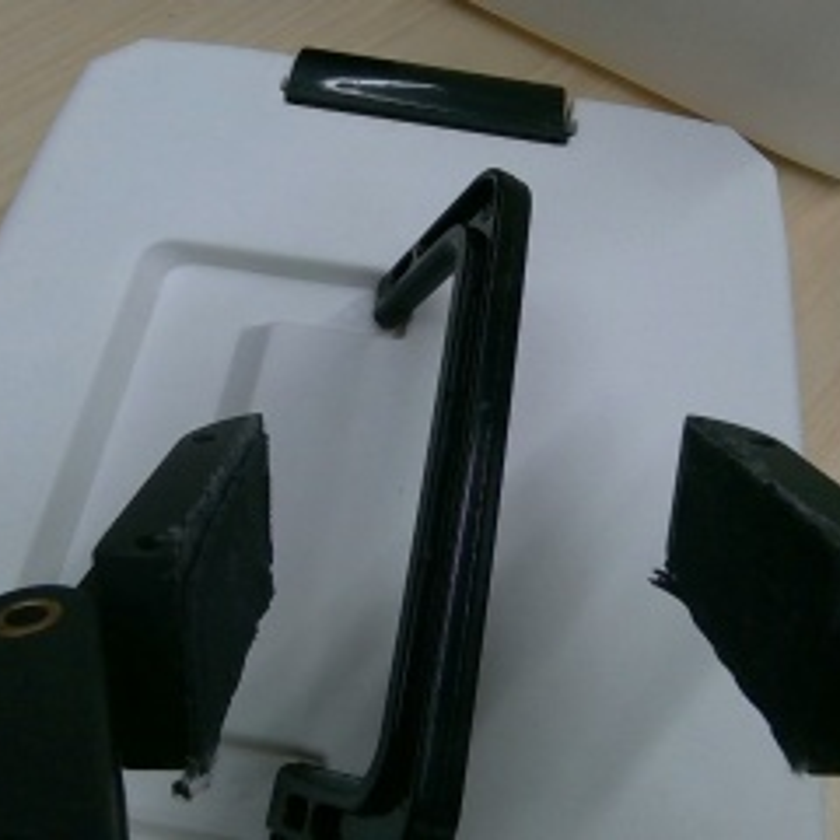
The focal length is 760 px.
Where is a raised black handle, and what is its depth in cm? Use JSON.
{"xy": [470, 435], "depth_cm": 10.2}
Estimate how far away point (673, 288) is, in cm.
16.9
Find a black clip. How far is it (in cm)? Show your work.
Pixel: (428, 92)
Edges: (289, 74), (573, 118)
Size in pixels = √((573 - 289)² + (118 - 74)²) = 287 px
Physical size ≈ 6.9 cm
Depth = focal length × physical size / size in pixels = 760 × 6.9 / 287 = 18.3 cm
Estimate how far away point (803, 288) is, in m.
0.199
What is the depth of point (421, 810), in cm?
8.6
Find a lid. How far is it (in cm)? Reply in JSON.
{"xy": [663, 316], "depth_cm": 16.6}
